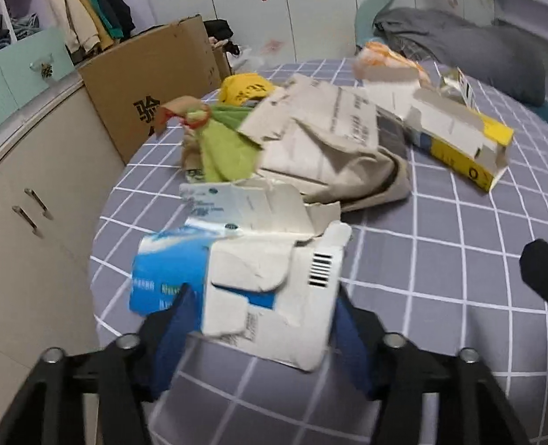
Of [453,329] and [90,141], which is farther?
[90,141]

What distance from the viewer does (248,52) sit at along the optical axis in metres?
1.21

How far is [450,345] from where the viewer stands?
0.339 feet

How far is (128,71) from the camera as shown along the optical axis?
28.63 inches

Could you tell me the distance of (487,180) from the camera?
15.2cm

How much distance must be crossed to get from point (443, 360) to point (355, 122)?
6.75 inches

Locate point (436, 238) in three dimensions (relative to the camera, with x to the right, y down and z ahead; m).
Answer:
(0.101, 0.010, 0.147)

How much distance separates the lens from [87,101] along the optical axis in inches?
30.64

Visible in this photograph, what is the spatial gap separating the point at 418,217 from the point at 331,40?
158.1 cm

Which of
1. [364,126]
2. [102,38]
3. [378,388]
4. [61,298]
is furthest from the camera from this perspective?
[102,38]

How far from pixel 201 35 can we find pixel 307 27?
29.11 inches

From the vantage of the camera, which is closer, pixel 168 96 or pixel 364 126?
pixel 364 126

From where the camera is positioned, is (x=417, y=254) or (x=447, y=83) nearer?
(x=417, y=254)

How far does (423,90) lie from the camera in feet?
0.59

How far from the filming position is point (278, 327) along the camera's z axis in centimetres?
11.5

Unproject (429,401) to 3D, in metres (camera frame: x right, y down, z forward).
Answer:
(0.072, 0.081, 0.088)

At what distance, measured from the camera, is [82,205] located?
756mm

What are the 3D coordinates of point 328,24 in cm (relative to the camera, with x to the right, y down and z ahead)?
(32.7, -112.8, 122.6)

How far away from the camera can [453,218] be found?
153mm

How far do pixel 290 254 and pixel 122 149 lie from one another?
109.9 cm

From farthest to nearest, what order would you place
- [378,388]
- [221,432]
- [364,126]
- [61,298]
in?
[61,298] → [364,126] → [221,432] → [378,388]

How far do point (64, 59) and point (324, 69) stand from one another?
103.9 cm

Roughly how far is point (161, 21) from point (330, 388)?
169.7cm
